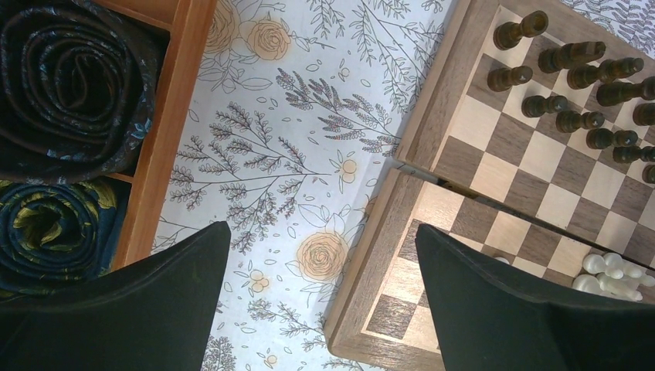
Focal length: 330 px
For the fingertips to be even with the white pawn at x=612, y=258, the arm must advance 0.044 meters.
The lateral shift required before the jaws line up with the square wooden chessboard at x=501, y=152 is 0.126 meters right.
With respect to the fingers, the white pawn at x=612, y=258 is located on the right.
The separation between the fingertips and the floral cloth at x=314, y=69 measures 0.132 meters.
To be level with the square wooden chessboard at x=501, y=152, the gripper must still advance 0.091 meters.
